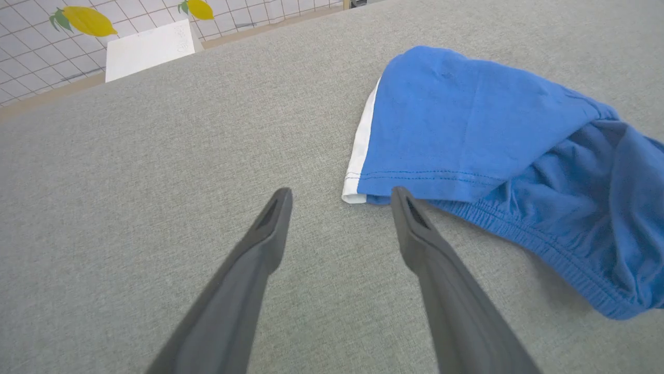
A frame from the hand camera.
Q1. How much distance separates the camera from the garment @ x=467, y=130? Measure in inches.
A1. 7.1 inches

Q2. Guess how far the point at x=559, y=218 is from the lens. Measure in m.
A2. 0.160 meters

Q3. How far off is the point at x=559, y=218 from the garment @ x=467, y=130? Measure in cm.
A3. 8.3 centimeters

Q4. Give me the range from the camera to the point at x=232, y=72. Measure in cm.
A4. 26.6 centimeters

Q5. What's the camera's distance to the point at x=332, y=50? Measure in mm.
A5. 278 millimeters

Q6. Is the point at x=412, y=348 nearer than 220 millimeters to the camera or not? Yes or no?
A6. yes

